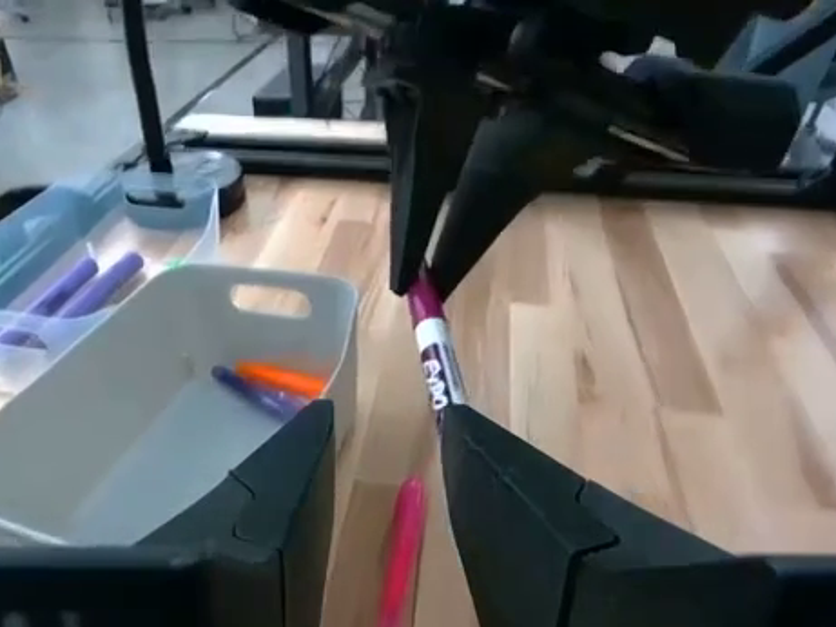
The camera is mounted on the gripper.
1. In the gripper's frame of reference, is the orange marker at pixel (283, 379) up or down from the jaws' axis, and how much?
106 mm down
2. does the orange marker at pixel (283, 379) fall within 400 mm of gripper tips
yes
